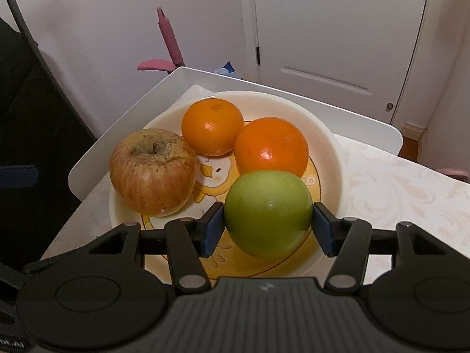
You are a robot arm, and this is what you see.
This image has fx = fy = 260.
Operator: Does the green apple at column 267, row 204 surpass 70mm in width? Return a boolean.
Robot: false
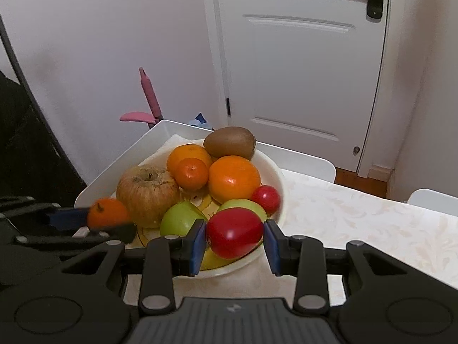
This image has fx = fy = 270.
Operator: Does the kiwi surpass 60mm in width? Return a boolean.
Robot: false
